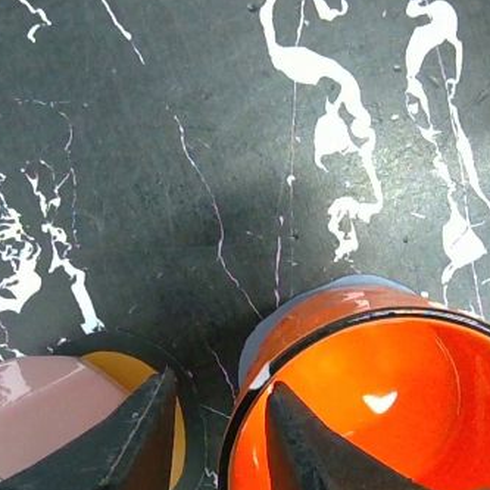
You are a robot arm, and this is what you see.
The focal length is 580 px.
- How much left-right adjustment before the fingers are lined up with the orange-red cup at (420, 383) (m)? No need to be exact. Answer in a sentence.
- The lateral move that lines the hand up with the orange-red cup at (420, 383) is 0.07 meters right.
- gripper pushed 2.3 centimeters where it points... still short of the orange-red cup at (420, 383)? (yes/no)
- yes
